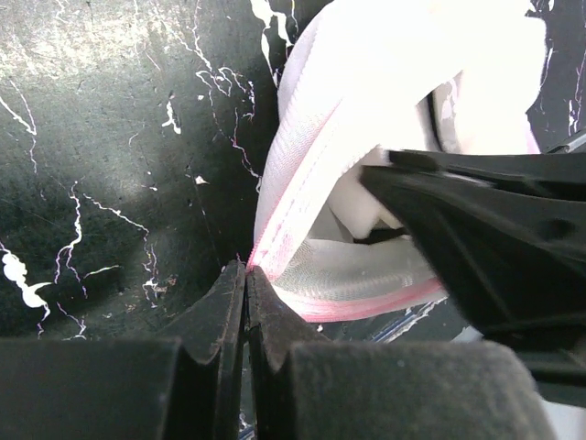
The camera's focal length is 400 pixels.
Quick one: depth of the spot at (115, 279)? Tell me briefly.
19.1 cm, roughly.

Checking: how far is the spot at (520, 330) from the spot at (397, 270)? Tell me briefly.
About 5.6 cm, straight-line.

Please tell me the depth of the spot at (397, 270) as seen from the camera. Answer in a sentence.
The depth is 18.8 cm.

Estimate depth: the spot at (337, 289). Tell me briefly.
About 17.6 cm from the camera.

Checking: how far is the spot at (115, 279) from the spot at (151, 49)? Answer in a sentence.
That's roughly 11.4 cm.

